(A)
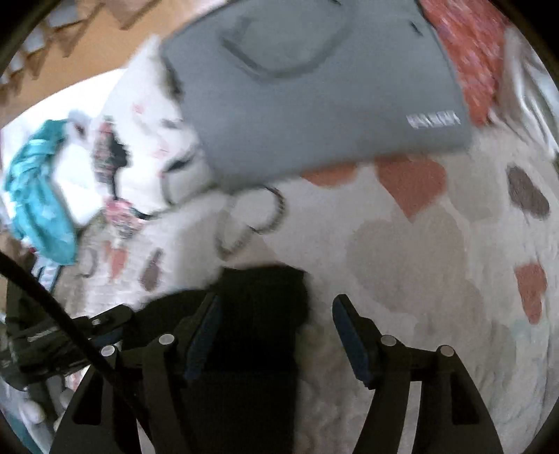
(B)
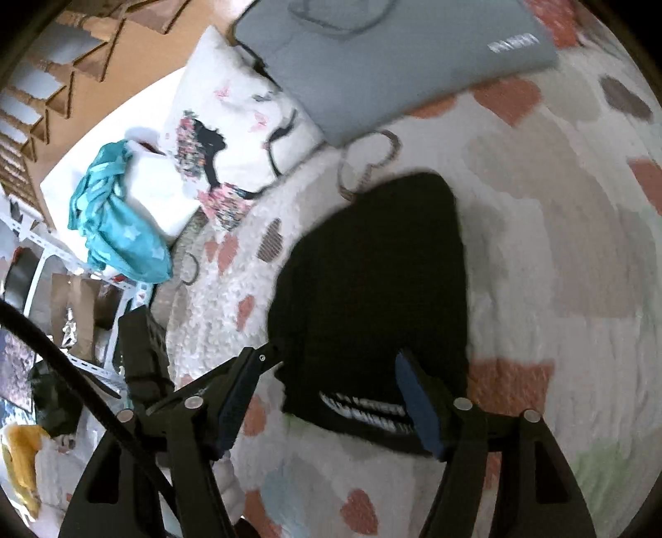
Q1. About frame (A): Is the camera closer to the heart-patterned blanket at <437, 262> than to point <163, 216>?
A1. yes

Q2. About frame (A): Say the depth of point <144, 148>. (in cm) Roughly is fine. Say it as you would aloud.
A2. thirty centimetres

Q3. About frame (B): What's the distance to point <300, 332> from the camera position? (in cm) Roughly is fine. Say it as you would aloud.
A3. twenty-two centimetres

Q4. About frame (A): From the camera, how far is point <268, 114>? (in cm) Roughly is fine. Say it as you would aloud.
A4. twenty-four centimetres

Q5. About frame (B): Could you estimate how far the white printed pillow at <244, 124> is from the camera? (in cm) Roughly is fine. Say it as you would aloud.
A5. thirty-five centimetres

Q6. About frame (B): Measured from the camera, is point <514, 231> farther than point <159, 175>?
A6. no

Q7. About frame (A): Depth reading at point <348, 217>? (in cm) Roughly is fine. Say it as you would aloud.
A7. twenty-one centimetres

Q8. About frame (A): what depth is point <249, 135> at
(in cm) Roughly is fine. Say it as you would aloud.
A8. twenty-six centimetres

